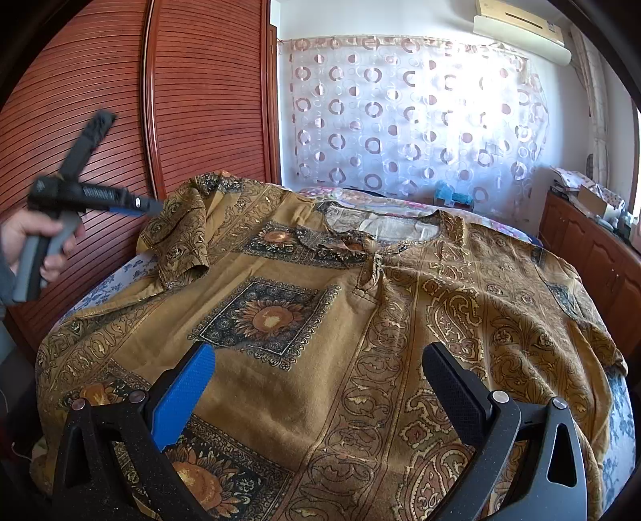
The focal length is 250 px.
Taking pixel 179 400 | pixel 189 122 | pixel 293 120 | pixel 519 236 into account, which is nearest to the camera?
pixel 179 400

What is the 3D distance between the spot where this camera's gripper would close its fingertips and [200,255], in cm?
21.7

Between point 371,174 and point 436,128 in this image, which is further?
point 371,174

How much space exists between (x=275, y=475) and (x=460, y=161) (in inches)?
77.95

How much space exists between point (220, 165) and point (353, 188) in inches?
50.33

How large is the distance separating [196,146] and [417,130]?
4.923 ft

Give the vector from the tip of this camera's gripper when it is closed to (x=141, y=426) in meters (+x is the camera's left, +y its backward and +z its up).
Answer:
(0.052, 0.081, -0.007)

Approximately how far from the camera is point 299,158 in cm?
199.6

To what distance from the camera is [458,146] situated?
1443 millimetres

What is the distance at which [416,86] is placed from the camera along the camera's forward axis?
1.313 meters

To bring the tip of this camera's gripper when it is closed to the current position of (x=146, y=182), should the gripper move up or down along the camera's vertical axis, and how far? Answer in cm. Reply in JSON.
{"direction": "up", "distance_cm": 30.6}

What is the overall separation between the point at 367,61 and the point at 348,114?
18.96 inches

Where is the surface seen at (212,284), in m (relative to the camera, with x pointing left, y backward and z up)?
(0.138, -0.300, -0.013)

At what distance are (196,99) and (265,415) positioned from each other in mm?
975

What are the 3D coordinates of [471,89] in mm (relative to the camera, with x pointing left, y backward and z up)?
(-1048, -1143, 1282)

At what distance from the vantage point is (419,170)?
1667 millimetres

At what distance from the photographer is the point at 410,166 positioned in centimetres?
168.3

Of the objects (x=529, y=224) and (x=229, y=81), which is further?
(x=529, y=224)

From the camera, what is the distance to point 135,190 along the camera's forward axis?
545mm

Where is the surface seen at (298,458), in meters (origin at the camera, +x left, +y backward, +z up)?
(0.013, -0.118, -0.108)

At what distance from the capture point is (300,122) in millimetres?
1792

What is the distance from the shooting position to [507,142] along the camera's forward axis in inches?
47.76

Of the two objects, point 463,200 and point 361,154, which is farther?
point 361,154

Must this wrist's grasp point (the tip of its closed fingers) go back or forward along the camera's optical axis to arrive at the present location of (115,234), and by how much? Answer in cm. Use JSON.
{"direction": "forward", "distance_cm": 36.8}

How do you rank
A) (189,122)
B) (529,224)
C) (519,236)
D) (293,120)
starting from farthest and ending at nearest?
(293,120)
(529,224)
(519,236)
(189,122)

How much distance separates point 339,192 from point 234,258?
1.132 metres

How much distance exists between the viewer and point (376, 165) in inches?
70.13
